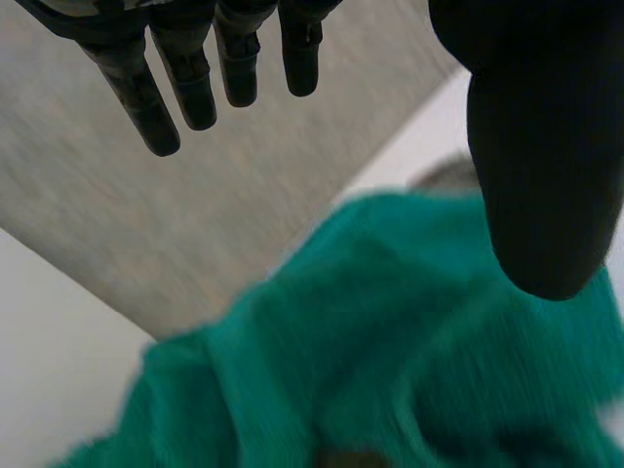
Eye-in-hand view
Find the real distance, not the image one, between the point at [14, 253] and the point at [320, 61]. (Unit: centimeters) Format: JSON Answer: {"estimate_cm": 43.2}
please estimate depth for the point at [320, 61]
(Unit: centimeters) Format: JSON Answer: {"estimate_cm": 51.4}
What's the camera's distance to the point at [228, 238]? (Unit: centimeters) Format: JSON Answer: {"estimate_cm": 51.8}
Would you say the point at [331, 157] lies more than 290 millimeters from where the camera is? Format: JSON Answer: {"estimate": true}
